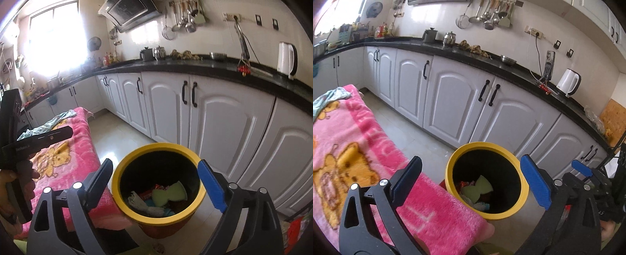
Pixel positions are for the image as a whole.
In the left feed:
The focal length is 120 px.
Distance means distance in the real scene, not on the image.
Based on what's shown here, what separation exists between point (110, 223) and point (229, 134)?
1.840 ft

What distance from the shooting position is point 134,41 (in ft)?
4.539

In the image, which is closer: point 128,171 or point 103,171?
point 103,171

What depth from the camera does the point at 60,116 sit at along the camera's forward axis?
642 mm

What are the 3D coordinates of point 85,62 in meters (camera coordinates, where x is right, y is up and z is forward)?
(-1.298, 1.244, 1.701)

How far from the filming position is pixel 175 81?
1.916ft

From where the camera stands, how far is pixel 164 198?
0.402 metres

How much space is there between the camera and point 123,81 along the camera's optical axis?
999mm

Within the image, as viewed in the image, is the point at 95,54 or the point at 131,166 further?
the point at 95,54

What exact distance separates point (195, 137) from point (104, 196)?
57.6 cm

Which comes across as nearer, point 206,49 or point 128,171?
point 128,171

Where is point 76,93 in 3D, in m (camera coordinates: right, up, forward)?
(-1.181, 0.540, 1.455)

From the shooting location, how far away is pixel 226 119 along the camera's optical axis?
0.462 m

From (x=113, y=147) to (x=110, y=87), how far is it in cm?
72.6

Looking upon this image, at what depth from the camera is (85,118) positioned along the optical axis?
2.091 ft

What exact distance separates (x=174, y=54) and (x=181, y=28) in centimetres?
33.0

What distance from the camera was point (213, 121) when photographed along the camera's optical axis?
52.5 centimetres
